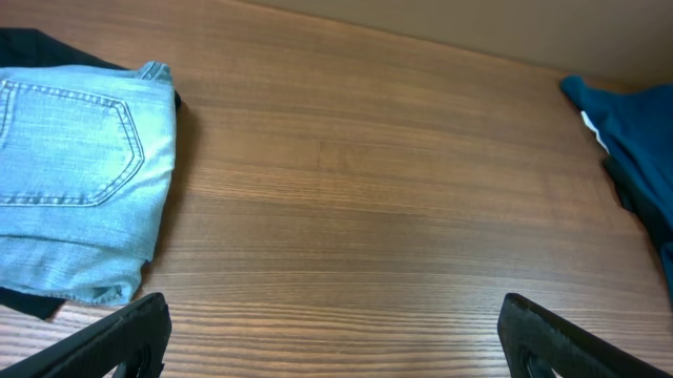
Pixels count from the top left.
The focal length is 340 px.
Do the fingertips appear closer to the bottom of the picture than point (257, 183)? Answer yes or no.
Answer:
yes
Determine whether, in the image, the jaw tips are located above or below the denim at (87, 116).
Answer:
below
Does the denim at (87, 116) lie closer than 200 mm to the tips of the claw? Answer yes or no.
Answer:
no
